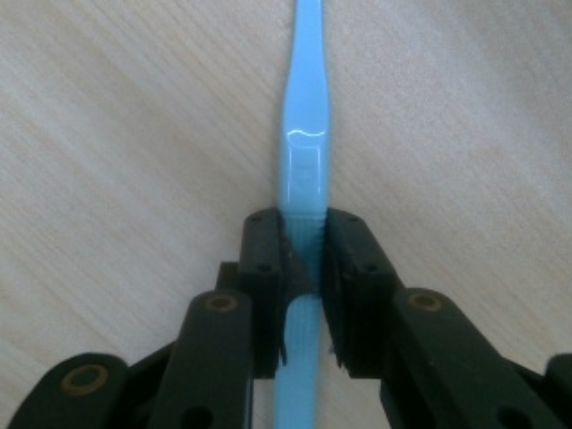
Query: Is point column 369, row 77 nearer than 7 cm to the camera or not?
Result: No.
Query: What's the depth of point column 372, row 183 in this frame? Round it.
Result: 11 cm.
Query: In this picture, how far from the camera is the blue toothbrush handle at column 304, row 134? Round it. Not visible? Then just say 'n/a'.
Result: 10 cm.
